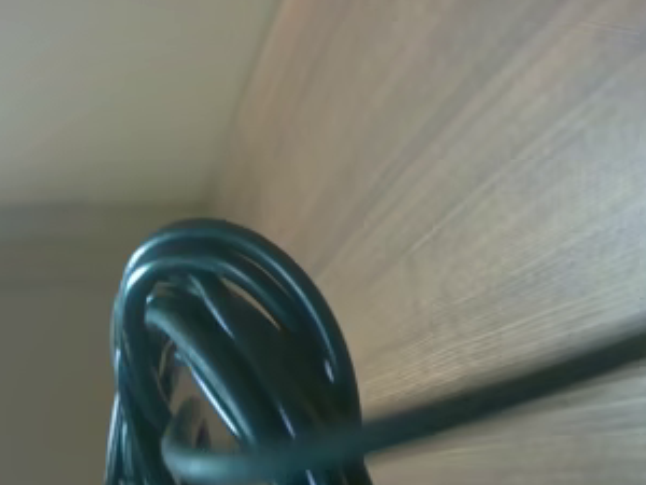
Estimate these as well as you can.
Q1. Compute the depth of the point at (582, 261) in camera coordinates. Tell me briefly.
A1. About 277 mm.

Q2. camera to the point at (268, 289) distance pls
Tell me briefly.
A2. 95 mm or so.

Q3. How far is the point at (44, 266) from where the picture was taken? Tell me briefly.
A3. Looks like 952 mm.

